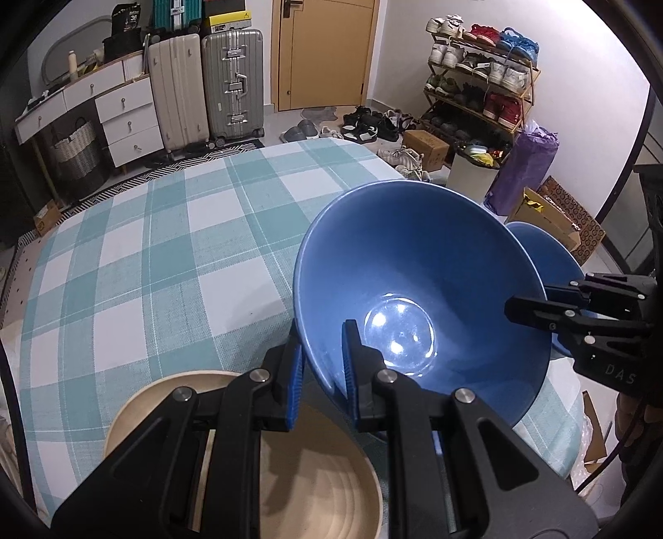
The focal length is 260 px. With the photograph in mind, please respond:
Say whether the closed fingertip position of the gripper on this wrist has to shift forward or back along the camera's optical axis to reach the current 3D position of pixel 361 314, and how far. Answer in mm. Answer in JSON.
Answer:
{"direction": "forward", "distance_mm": 61}

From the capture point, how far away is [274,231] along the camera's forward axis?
0.365 metres

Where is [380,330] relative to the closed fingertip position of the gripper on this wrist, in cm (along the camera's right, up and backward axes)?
(4.5, -2.3, -6.1)

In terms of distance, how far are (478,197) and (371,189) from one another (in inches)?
58.84

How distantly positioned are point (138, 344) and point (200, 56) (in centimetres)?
168.8

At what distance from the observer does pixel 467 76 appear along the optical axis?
50.28 inches

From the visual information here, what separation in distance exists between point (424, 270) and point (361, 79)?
2699mm

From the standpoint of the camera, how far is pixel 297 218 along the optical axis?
1.272 feet

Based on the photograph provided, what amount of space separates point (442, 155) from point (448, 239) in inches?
66.68

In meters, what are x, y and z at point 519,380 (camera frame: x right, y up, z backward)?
(0.140, -0.088, -0.124)

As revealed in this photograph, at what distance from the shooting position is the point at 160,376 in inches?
8.34

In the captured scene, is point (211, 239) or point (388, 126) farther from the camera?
point (388, 126)

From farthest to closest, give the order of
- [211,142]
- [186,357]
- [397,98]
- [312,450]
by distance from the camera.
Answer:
[397,98], [211,142], [186,357], [312,450]

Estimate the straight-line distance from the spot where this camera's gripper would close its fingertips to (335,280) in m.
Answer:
0.048

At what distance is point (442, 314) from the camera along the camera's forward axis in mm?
199

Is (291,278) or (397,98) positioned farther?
(397,98)

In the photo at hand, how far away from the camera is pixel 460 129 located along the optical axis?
144.7 cm

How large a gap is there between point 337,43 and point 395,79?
0.705 m

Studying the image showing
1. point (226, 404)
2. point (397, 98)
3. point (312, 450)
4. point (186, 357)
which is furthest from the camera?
point (397, 98)

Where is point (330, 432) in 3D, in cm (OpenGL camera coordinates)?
(0.5, -14.1, -17.0)

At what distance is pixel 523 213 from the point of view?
97.1cm

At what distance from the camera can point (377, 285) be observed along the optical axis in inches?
8.00

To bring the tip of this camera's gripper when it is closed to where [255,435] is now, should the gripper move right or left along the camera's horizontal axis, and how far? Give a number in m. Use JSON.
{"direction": "left", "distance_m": 0.020}

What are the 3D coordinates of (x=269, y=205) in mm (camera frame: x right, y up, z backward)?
(-90, 86, -403)

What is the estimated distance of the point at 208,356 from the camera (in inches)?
9.38

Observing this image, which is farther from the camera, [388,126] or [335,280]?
[388,126]
